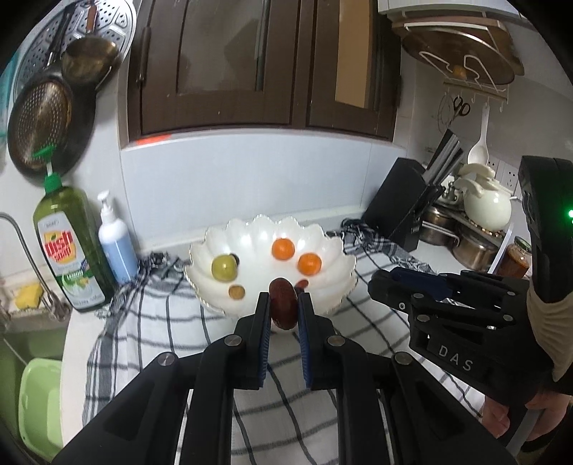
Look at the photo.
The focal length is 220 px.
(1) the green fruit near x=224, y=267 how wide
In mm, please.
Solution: 45 millimetres
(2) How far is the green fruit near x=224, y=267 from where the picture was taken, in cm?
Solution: 36.6 centimetres
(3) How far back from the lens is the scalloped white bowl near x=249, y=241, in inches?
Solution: 18.2 inches
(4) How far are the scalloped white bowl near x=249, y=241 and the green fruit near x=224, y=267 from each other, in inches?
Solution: 4.3 inches
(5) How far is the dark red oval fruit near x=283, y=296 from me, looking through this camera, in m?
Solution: 0.123 metres
